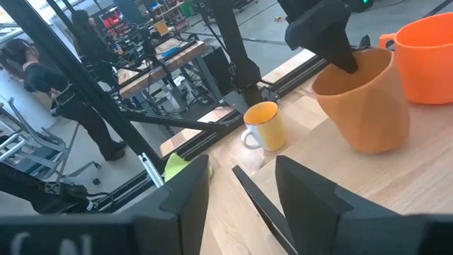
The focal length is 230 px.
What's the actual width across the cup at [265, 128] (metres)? Somewhere near 0.09 m.
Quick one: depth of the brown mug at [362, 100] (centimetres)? Somewhere near 23 cm.
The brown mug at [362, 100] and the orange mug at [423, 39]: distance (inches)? Around 7 in.
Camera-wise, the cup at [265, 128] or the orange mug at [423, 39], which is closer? The orange mug is closest.
